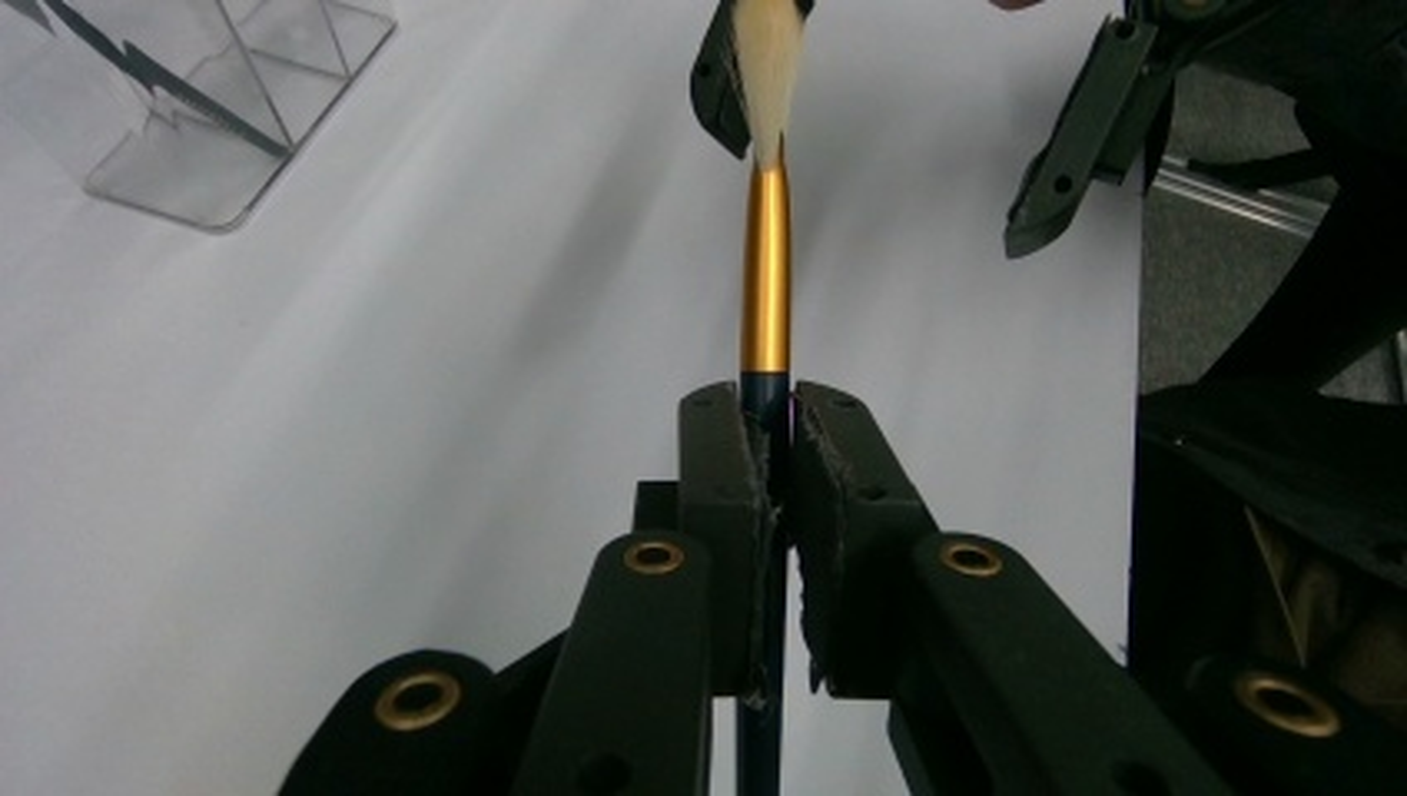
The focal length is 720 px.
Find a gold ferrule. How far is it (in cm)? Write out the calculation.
Pixel: (768, 197)
Edge pixels: (764, 170), (764, 369)
Apparent size = 369 - 170 = 199 px
Physical size ≈ 2.7 cm
Distance from the camera = focal length × physical size / apparent size = 720 × 2.7 / 199 = 9.8 cm
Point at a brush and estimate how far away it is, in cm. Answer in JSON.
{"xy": [778, 41], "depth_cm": 9.2}
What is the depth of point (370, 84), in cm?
29.2
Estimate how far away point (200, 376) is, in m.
0.227
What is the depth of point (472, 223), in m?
0.264
